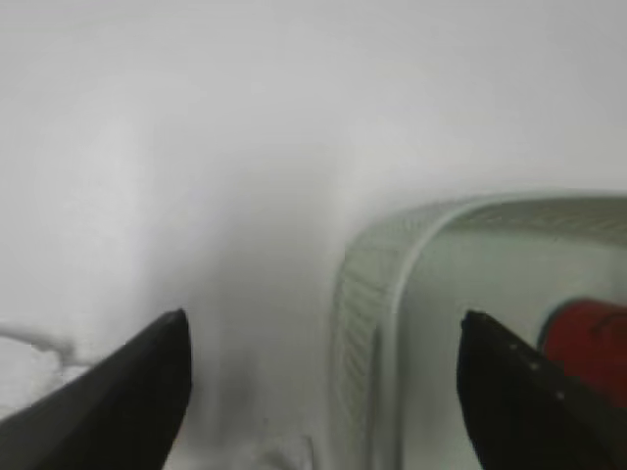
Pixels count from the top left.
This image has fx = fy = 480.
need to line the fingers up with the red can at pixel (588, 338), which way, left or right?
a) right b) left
a

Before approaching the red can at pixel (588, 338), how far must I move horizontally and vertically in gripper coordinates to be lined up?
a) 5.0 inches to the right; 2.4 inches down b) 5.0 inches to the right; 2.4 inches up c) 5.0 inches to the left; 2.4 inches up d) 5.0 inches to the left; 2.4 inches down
a

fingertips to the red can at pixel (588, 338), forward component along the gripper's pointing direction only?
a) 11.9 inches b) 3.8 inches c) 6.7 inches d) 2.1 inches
b

